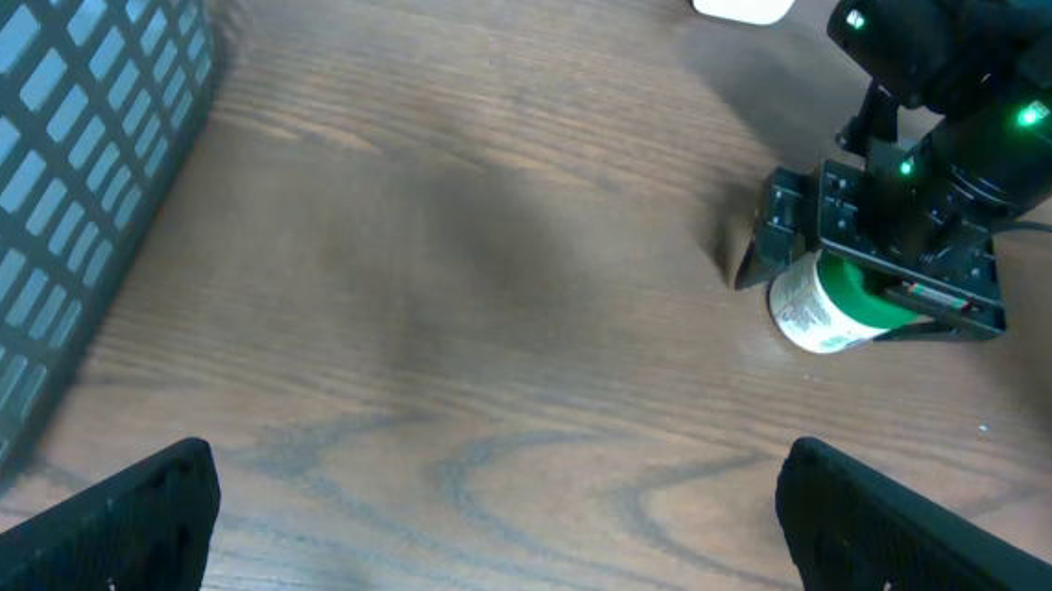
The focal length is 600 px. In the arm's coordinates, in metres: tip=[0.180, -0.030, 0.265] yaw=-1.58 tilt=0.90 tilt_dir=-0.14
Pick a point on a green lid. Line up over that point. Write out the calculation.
Green lid: pixel (844, 277)
Where the gripper would land: (416, 520)
Gap right in the picture: about 0.237 m
Gap up in the picture: about 0.130 m
Picture right, in the arm's axes = (cos(yaw), sin(yaw)) = (cos(-1.58), sin(-1.58)) = (-0.009, -1.000)
Picture up, in the arm's axes = (-sin(yaw), cos(yaw)) = (1.000, -0.009)
Move = gap right * picture right + gap up * picture up = 0.237 * (-0.009, -1.000) + 0.130 * (1.000, -0.009) = (0.128, -0.238) m
Goal = tip + move = (0.180, -0.030) + (0.128, -0.238) = (0.308, -0.268) m
Distance to move = sqrt(0.128^2 + (-0.238)^2) = 0.270 m
Lined up before the move (within 0.02 m)? 0.270 >= 0.02, so no
